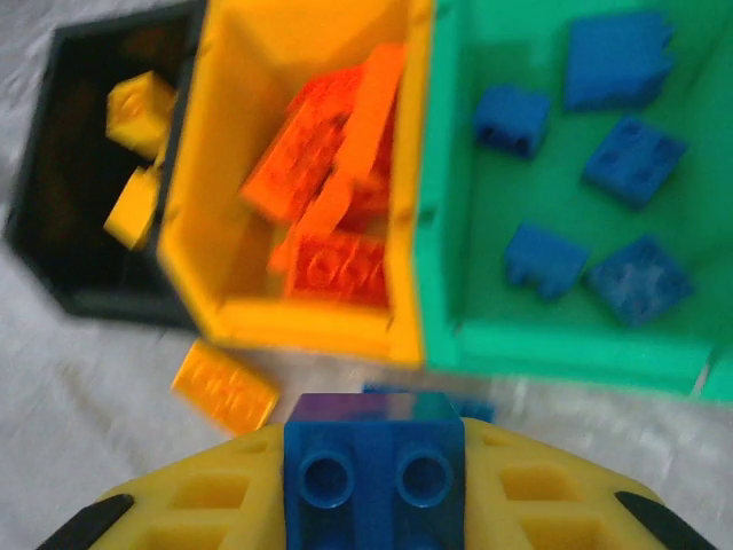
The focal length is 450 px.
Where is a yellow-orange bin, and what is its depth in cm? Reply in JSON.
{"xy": [263, 46], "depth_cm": 25.3}
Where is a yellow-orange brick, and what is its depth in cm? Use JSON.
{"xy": [220, 384], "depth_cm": 25.4}
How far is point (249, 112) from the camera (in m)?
0.250
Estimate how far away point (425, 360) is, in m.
0.200
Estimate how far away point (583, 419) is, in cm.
20.7
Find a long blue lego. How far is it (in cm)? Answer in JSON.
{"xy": [375, 466], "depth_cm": 7.2}
